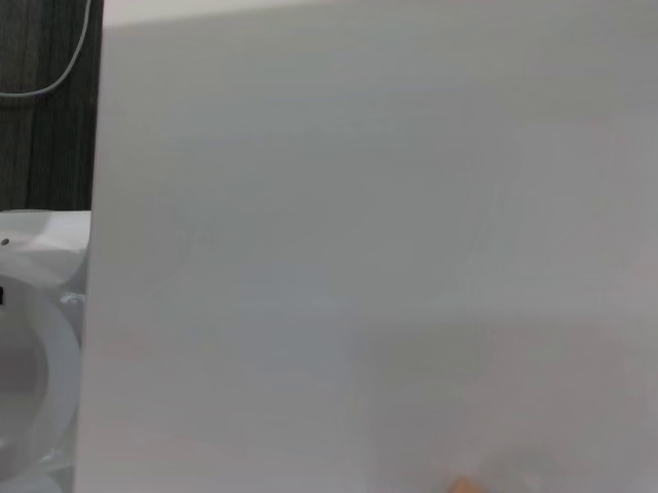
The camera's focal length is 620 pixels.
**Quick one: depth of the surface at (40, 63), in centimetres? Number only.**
111.6

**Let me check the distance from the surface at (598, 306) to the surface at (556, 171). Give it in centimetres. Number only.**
4.7

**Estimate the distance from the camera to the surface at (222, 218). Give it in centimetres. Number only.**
21.6

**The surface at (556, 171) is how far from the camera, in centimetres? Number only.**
21.0

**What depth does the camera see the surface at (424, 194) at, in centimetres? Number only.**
21.2

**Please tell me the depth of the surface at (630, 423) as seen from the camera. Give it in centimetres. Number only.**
19.4

